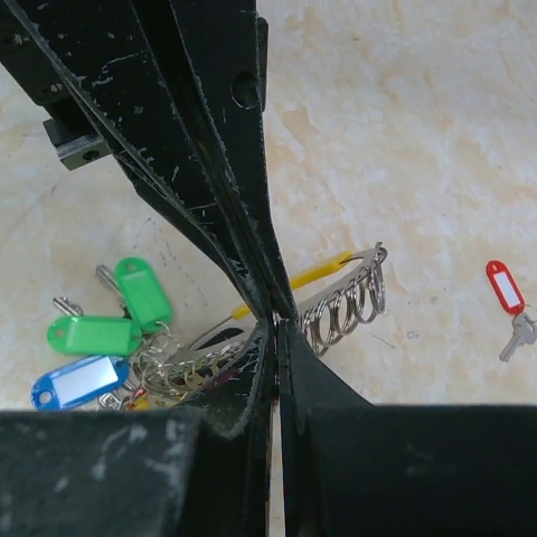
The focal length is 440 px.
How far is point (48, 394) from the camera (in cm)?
22.5
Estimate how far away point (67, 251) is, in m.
0.257
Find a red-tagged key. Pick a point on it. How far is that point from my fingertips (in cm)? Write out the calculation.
Where the fingertips would meet: pixel (280, 331), depth ≈ 14.9 cm
Red-tagged key: pixel (501, 280), depth ≈ 36.7 cm
Ahead = object depth - fingertip depth = 36.7 - 14.9 = 21.8 cm
Right of the fingertips ≈ 18.0 cm
Down from the fingertips ≈ -1.3 cm
Straight-line distance = √(ahead² + right² + down²) = √(21.8² + 18.0² + (-1.3)²) = 28.3 cm
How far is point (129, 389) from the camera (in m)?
0.241
